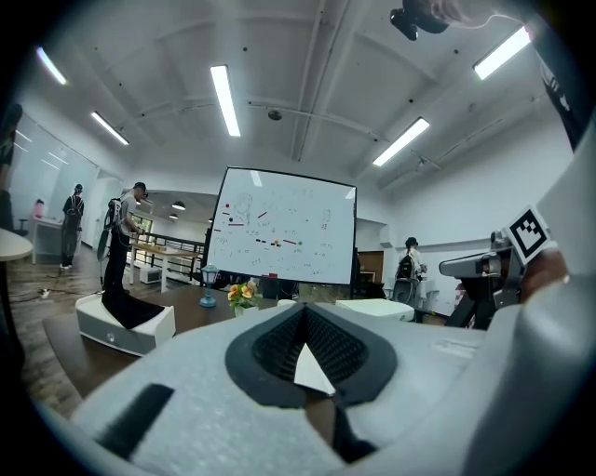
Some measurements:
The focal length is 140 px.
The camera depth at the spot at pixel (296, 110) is 2.01 m.
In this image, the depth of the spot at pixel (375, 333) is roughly 0.07 m.
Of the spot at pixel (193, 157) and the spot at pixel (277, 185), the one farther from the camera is the spot at pixel (193, 157).
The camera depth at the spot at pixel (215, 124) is 2.39 m.
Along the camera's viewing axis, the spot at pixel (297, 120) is 2.13 m out.
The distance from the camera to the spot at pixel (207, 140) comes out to 2.88 m.
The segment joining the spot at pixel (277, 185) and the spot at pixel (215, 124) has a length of 3.03 m.
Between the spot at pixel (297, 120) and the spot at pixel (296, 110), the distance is 0.19 m.
